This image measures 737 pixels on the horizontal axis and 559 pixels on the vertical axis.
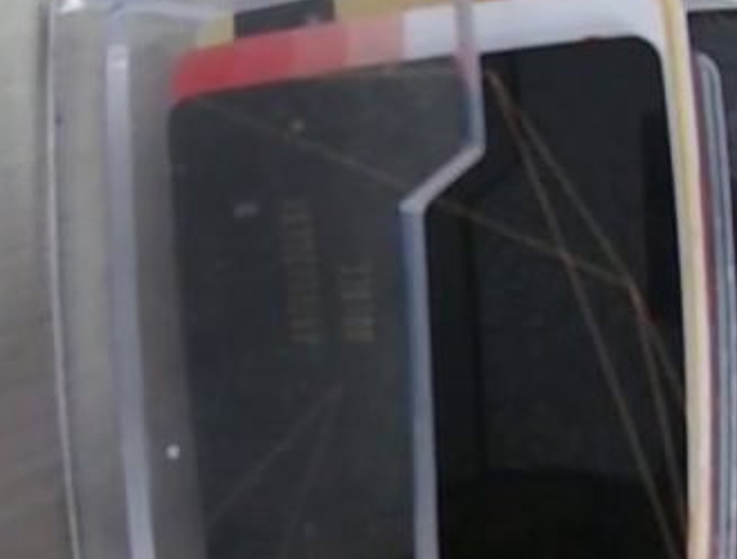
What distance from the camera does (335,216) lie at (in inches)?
3.27

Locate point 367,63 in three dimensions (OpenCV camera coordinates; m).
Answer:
(0.000, -0.019, 0.081)

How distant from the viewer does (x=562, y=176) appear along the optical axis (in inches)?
2.96

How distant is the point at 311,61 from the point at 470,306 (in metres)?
0.026

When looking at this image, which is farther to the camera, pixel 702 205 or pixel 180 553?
pixel 180 553

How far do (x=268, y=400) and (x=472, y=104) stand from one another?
0.106 ft

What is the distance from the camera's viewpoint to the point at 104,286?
0.340 ft

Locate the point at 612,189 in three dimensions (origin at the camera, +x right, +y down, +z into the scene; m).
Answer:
(0.020, -0.007, 0.074)

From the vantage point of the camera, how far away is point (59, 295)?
10.0cm

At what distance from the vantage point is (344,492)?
83 millimetres

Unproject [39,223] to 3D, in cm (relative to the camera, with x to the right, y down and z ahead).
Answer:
(-3.6, -0.6, 9.9)

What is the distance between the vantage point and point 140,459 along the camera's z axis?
10.1cm

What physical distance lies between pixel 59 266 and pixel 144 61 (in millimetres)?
24

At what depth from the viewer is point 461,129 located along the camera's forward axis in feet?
0.254

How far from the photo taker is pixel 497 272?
7.7cm

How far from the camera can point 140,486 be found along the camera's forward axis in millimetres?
101

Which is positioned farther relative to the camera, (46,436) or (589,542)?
(46,436)

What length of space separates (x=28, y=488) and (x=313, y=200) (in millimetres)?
45

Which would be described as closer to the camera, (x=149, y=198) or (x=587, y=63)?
(x=587, y=63)

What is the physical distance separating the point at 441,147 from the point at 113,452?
0.171 ft
